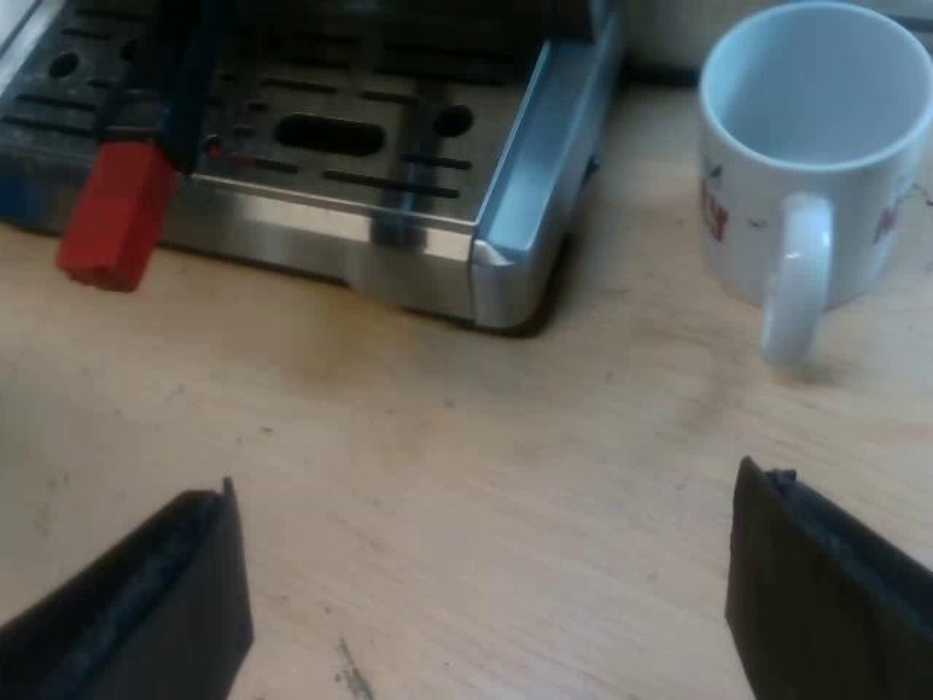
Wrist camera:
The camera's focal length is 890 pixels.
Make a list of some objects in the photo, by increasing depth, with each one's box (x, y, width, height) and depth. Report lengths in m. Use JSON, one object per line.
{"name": "white mug", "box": [700, 1, 233, 364], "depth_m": 0.368}
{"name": "silver espresso machine", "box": [0, 0, 627, 331], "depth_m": 0.391}

